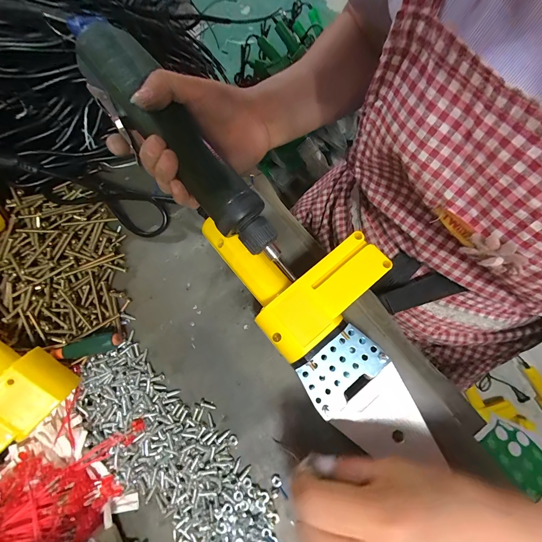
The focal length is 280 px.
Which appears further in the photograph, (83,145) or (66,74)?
(83,145)

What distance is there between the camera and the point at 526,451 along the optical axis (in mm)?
223

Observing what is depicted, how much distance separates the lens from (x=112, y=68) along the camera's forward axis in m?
0.207

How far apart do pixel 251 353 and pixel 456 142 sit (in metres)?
0.224

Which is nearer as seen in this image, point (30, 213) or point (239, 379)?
point (239, 379)

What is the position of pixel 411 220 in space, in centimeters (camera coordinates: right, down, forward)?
(13.3, -4.8, 26.0)

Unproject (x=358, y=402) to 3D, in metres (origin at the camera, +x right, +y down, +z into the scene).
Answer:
(0.069, 0.104, 0.218)

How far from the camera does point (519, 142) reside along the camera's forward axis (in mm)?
149

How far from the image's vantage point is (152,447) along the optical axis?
0.229 meters

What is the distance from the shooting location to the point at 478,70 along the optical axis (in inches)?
6.01

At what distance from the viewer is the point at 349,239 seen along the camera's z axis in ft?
0.761

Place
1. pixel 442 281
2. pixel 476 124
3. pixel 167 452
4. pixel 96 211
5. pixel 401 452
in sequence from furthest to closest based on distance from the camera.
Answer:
pixel 96 211
pixel 442 281
pixel 167 452
pixel 401 452
pixel 476 124

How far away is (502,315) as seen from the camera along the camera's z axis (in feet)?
0.936

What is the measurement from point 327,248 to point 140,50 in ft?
0.988

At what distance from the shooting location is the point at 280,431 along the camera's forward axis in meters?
0.233

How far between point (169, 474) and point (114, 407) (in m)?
0.074

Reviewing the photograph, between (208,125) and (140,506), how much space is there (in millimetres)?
317

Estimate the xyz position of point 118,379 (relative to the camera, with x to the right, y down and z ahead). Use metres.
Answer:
(-0.139, 0.099, 0.252)

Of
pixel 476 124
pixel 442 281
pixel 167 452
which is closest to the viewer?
pixel 476 124

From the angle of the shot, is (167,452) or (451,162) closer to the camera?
(451,162)

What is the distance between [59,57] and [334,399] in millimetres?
425

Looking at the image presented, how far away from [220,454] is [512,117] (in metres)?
0.301

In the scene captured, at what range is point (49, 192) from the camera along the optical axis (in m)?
0.318
